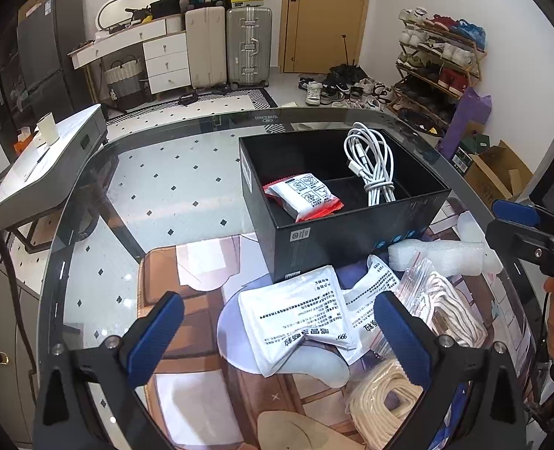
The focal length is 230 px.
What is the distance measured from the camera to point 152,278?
7.01 inches

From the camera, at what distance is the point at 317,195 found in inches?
8.51

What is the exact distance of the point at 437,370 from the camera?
0.157ft

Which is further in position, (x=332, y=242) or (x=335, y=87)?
(x=335, y=87)

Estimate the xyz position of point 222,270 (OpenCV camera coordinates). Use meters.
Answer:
(-0.047, 0.039, 0.189)

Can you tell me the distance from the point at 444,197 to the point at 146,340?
239 mm

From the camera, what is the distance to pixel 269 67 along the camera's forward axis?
149.6 cm

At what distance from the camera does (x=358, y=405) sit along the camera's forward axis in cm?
10.8

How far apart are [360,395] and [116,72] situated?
2.12m

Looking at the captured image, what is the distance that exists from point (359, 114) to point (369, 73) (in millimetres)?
2114

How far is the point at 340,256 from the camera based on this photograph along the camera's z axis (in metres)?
0.18

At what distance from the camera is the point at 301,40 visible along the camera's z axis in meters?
1.68

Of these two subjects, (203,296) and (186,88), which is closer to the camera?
(203,296)

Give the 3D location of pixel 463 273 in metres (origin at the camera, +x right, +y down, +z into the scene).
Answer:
(0.144, 0.037, 0.129)

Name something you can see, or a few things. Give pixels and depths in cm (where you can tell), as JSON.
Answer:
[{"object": "black box", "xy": [340, 188], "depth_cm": 26.2}, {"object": "white cable", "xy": [370, 166]}, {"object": "printed mat", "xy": [192, 314], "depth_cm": 16.3}, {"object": "cream rope coil", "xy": [384, 402]}, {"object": "white printed sachet", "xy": [299, 317], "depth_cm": 15.2}, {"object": "red-and-white packet", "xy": [303, 197], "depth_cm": 21.3}]

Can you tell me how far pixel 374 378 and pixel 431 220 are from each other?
161mm

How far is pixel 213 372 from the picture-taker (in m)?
0.14

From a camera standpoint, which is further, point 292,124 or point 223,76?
point 223,76
